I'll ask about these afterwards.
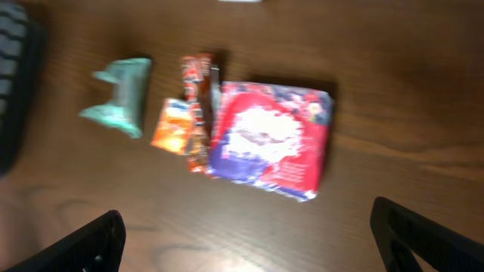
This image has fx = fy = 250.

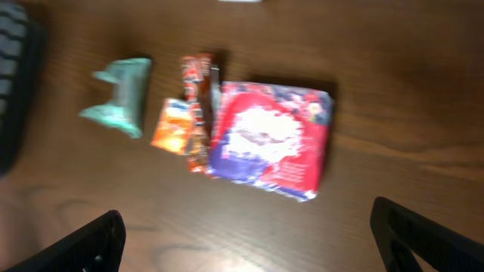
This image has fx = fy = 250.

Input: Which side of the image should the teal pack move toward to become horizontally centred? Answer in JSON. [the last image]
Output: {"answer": "right"}
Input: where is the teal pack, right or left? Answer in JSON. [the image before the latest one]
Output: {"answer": "left"}
